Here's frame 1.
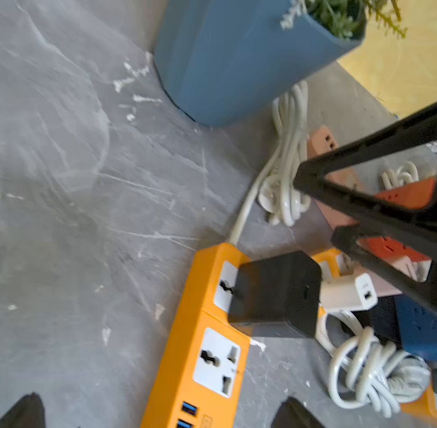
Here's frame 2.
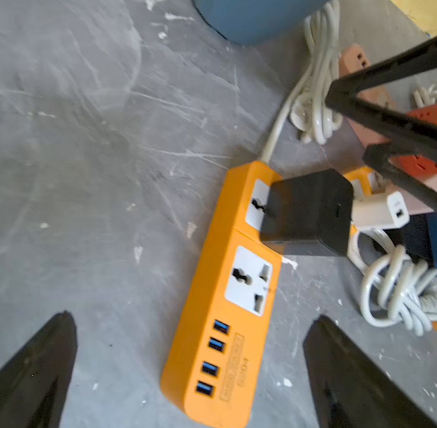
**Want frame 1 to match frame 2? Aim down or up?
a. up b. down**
b

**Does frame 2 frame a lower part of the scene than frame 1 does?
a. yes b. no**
a

